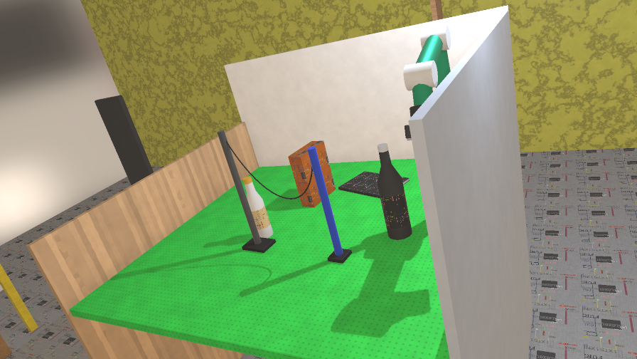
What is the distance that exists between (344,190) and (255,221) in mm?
422

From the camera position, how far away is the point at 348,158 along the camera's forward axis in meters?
2.097

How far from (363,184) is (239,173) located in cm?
73.8

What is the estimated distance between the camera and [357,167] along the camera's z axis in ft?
6.619

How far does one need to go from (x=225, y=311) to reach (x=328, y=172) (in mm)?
747

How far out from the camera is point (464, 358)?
31.71 inches

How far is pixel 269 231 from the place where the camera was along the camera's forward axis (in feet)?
5.211

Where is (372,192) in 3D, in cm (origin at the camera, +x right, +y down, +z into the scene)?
(20.7, 5.1, 169.9)

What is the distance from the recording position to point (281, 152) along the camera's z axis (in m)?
2.264

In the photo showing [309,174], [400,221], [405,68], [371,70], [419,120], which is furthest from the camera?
[371,70]

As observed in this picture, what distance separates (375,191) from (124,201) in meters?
0.954

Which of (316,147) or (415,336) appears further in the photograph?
(316,147)

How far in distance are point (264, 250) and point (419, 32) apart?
1012 millimetres

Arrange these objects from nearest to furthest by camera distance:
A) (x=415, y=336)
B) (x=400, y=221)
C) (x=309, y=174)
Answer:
1. (x=415, y=336)
2. (x=400, y=221)
3. (x=309, y=174)

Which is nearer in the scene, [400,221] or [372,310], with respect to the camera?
[372,310]

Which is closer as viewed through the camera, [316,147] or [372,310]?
[372,310]

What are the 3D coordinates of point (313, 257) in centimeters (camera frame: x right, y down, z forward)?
(-1.7, 24.6, 139.2)

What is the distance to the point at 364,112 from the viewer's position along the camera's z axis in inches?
77.00

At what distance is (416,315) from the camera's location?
1.041 metres

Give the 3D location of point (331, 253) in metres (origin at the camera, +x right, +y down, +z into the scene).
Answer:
(0.040, 0.229, 1.355)

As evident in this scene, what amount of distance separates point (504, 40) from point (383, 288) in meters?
0.892

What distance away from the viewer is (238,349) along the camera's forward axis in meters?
1.110

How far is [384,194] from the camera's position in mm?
1316
